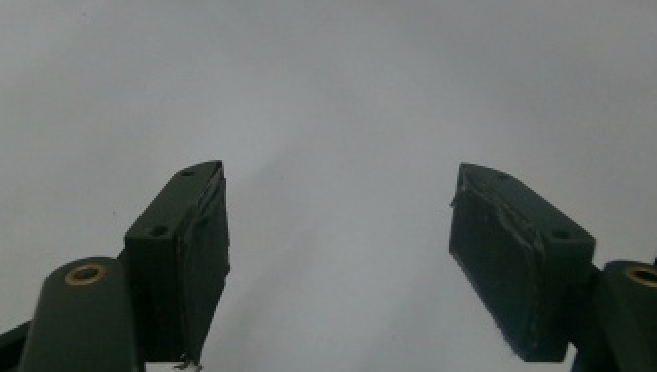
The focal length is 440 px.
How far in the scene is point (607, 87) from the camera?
0.27 metres

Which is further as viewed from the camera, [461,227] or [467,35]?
[467,35]

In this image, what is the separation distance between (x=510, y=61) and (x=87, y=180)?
0.23 metres

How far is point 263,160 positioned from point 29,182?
0.09 metres

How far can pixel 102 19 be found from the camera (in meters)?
0.19

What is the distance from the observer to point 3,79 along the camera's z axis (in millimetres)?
171

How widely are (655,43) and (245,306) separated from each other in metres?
0.32

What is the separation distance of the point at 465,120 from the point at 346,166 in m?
0.07

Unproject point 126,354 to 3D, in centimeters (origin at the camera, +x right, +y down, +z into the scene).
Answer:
(-2.8, 2.3, 5.8)

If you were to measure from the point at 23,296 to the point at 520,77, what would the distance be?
0.26 metres

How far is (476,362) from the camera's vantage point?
0.17 metres

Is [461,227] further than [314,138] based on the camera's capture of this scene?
No

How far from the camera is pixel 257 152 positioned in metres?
0.19

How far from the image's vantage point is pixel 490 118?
0.23 m

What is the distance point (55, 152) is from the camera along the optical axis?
164mm

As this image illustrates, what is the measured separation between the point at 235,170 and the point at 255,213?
2.0 centimetres

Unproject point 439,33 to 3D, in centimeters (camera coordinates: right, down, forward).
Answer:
(6.1, -8.4, 24.7)

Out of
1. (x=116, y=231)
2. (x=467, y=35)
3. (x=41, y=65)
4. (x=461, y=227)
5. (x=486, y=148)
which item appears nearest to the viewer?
(x=461, y=227)

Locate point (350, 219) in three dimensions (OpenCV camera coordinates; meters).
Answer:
(0.009, 0.014, 0.185)

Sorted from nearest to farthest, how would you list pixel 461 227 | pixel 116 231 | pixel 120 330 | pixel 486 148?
pixel 120 330 < pixel 461 227 < pixel 116 231 < pixel 486 148

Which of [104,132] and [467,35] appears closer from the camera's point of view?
[104,132]

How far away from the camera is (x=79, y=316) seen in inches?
2.51

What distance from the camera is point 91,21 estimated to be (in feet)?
0.63
